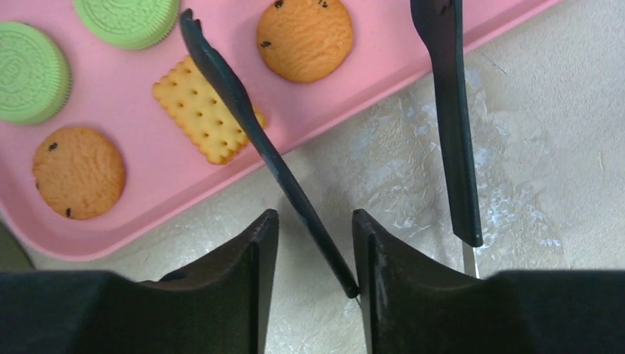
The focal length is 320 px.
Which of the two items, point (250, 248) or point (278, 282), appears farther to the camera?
point (278, 282)

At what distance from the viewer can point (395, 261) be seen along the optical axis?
0.265ft

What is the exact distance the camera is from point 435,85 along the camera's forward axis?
0.464 ft

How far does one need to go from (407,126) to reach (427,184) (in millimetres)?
30

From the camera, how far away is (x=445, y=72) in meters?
0.132

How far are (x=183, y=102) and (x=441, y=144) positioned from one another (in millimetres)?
119

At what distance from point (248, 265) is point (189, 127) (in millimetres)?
82

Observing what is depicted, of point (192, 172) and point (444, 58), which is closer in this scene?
point (444, 58)

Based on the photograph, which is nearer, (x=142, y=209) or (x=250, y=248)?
(x=250, y=248)

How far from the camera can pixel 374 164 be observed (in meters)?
0.156

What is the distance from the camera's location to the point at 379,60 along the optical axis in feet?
0.497

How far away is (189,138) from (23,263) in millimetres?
102

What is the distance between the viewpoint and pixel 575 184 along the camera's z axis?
158 millimetres

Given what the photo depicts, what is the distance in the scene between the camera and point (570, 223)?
15.9cm

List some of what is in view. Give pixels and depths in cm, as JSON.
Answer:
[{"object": "square cracker", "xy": [198, 110], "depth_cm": 14.4}, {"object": "tray", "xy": [161, 192], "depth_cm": 15.6}]

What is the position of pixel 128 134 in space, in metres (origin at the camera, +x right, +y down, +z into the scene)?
(-0.092, -0.023, 0.154)

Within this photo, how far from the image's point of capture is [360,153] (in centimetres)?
15.6

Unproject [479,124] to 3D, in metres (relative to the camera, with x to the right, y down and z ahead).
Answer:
(0.078, -0.028, 0.155)
